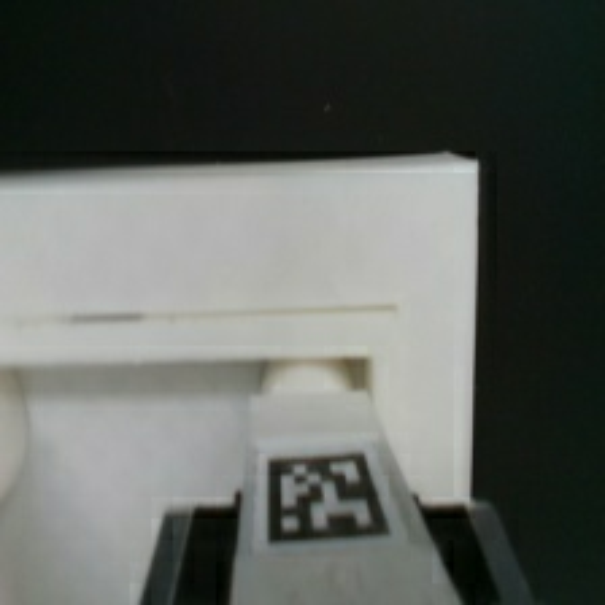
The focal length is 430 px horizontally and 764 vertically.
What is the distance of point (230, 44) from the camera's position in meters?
0.135

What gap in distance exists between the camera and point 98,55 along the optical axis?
0.137 meters

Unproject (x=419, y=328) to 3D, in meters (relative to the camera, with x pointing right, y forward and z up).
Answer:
(0.030, 0.114, -0.005)

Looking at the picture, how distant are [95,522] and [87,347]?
0.185ft

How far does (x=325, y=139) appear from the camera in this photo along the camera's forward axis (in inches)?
5.38

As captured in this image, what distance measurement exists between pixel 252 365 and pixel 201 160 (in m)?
0.042

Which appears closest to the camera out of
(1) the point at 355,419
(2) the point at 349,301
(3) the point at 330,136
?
(1) the point at 355,419

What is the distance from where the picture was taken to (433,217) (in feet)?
0.363

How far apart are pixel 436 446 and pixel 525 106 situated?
2.60 inches

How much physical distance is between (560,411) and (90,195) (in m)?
0.151

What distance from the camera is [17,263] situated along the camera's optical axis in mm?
119

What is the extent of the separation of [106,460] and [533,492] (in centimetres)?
15.1

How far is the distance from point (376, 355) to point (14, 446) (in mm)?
125

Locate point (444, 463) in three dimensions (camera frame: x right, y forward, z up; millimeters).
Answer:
(38, 118, -26)

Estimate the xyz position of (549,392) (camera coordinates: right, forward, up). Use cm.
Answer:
(8.1, 14.3, -1.8)

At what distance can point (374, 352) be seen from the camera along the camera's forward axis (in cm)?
11.6

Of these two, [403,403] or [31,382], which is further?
[31,382]

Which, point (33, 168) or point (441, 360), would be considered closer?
point (441, 360)

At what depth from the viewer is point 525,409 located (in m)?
0.144

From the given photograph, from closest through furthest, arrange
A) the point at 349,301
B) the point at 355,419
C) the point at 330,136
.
the point at 355,419, the point at 349,301, the point at 330,136

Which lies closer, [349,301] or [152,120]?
[349,301]

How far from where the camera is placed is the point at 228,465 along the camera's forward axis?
6.01 inches

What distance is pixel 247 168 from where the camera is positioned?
11.6 cm
